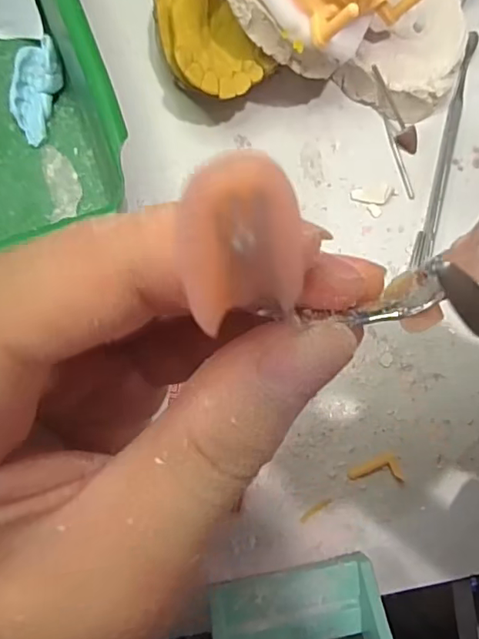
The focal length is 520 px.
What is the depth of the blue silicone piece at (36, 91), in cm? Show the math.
Endpoints: (46, 34), (28, 145)
Actual size ≈ 5.0 cm
Size in the image = √((46 − 28)² + (145 − 34)²) = 112 px
Depth = focal length × actual size / size in the image = 520 × 5.0 / 112 = 23.2 cm
